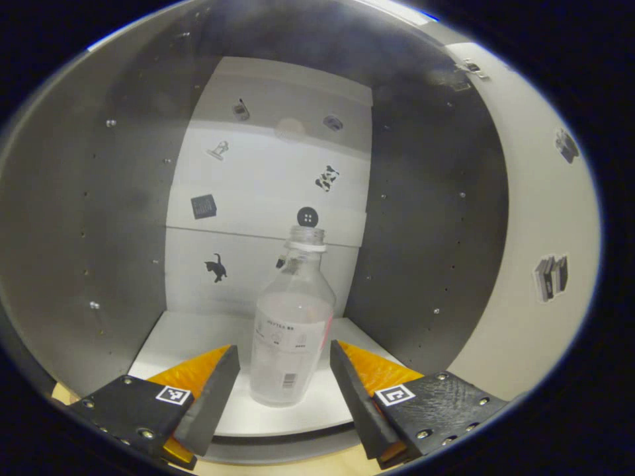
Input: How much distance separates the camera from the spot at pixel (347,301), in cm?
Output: approx. 44.2 cm
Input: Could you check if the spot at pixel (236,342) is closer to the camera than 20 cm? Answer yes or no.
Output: no
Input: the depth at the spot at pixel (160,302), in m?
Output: approx. 0.276 m
